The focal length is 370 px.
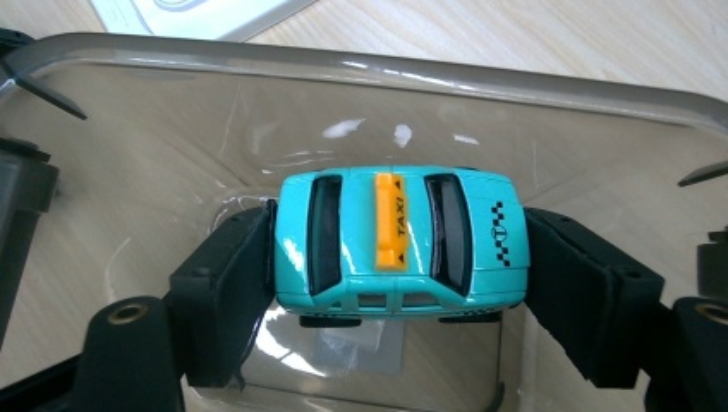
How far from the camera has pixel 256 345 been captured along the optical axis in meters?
0.218

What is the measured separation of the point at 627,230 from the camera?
22.2cm

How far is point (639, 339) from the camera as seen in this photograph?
0.066 metres

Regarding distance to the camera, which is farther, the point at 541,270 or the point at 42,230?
the point at 42,230

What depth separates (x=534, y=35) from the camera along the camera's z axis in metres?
0.246

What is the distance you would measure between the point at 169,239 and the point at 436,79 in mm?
197

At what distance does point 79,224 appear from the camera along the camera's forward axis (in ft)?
0.770

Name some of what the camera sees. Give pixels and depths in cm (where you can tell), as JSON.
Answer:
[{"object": "clear plastic container", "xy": [258, 110]}, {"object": "turquoise toy taxi", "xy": [399, 239], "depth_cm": 8.2}]

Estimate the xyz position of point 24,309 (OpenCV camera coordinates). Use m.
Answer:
(-0.208, 0.064, 0.227)

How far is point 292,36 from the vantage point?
25.1 cm

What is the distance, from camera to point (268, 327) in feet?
0.719

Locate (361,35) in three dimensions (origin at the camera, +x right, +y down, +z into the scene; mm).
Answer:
(-1, -114, 249)

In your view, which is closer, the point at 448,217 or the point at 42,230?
the point at 448,217

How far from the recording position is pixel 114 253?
231 mm

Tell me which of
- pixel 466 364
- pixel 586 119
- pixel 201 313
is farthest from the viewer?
pixel 466 364

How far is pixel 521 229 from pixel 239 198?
0.185 meters

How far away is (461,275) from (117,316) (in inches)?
2.64

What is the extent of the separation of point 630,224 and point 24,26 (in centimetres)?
42.2
